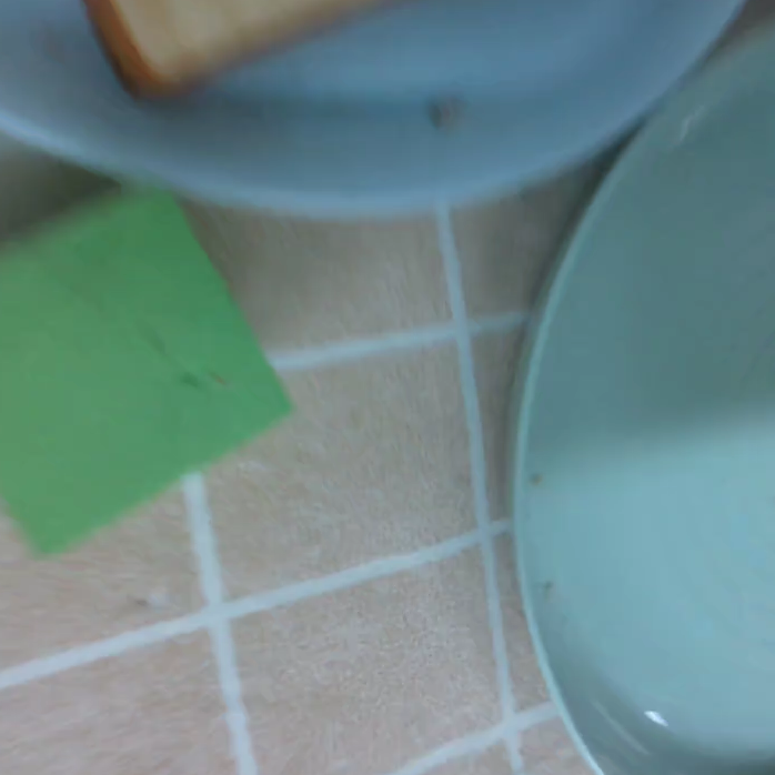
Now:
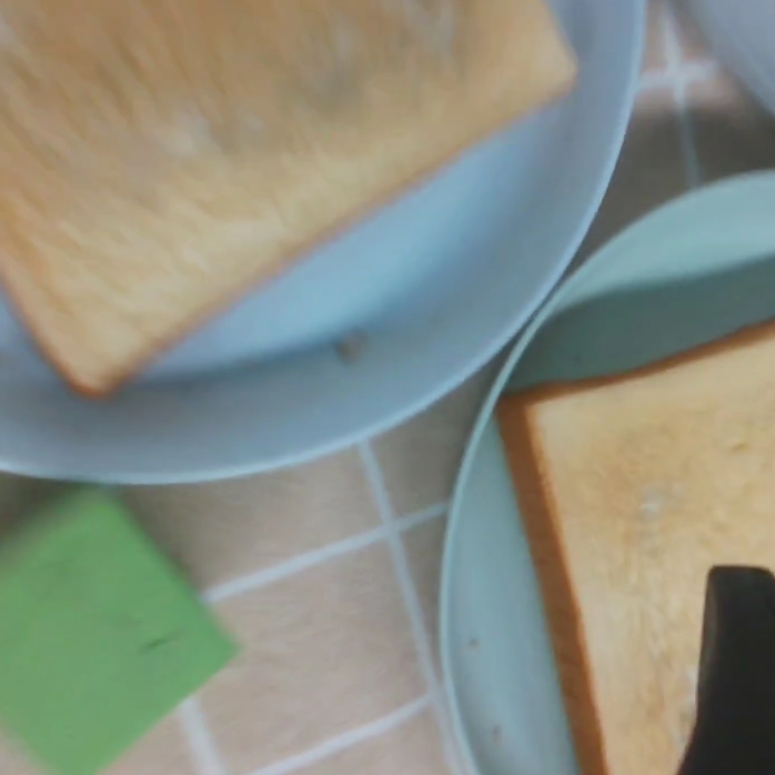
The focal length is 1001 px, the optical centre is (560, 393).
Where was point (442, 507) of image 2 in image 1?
[523, 316]
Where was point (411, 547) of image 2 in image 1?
[481, 356]
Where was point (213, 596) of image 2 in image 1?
hidden
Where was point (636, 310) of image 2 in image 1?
[754, 138]
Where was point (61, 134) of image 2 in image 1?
out of view
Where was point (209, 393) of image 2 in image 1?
[281, 123]
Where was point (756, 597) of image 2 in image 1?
on the gripper
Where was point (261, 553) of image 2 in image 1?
[314, 331]
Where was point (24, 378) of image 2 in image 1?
[74, 46]
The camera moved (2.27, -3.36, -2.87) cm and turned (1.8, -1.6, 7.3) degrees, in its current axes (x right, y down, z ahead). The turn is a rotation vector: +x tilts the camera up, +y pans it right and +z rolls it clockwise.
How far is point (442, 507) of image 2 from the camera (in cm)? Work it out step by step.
In image 1: (523, 316)
Lens distortion: small
With the camera's turn undone = (523, 316) rotated by (-1.8, 1.6, -7.3) degrees = (543, 351)
Parallax in y = 351 - 507 = -156 px
Pixels from centre = 351 - 393 = -42 px
Depth = (focal length * move down - pixels from centre * move ahead) / parallax = (1001 * (-3.36) - (-42) * (-2.87)) / (-156) = (-3363.36 - 120.54) / (-156) = -3483.9 / (-156) = 22.3 cm
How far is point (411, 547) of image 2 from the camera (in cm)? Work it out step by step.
In image 1: (481, 356)
Lens distortion: small
With the camera's turn undone = (481, 356) rotated by (-1.8, 1.6, -7.3) degrees = (507, 396)
Parallax in y = 396 - 547 = -151 px
Pixels from centre = 396 - 393 = 3 px
Depth = (focal length * move down - pixels from centre * move ahead) / parallax = (1001 * (-3.36) - 3 * (-2.87)) / (-151) = (-3363.36 - (-8.61)) / (-151) = -3354.75 / (-151) = 22.2 cm
